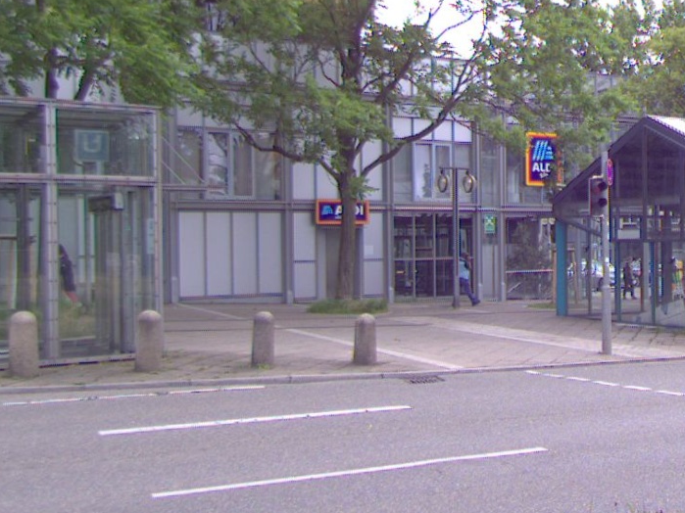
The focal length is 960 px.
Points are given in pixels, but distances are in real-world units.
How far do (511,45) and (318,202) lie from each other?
9.77m

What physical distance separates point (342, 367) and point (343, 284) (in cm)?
1286

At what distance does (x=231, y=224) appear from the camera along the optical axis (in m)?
30.3

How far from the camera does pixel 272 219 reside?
30.7 metres

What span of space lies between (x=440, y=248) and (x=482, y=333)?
568 inches

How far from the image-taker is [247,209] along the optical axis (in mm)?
30367

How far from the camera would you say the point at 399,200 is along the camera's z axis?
32.2m

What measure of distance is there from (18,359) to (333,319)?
332 inches

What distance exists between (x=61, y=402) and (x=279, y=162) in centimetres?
2003

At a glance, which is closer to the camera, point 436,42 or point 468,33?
point 468,33

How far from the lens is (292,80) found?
26.3m

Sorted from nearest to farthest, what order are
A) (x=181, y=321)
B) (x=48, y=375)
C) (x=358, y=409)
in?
1. (x=358, y=409)
2. (x=48, y=375)
3. (x=181, y=321)

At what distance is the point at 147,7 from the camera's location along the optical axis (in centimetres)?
2034

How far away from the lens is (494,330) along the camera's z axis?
18.9 m

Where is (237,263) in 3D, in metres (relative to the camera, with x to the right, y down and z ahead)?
(-2.96, 0.21, 30.32)

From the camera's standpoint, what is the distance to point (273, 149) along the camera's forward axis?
30.9 m

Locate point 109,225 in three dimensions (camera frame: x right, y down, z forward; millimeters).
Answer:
(-3296, -445, 15498)

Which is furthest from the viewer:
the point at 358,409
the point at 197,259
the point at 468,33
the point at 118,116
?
the point at 197,259

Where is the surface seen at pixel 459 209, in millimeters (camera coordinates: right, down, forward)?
(3980, -1566, 33371)

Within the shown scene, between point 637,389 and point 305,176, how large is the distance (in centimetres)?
2131

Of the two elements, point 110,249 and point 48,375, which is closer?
point 48,375

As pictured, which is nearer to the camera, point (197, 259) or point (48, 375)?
point (48, 375)

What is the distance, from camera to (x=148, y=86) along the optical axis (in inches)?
700
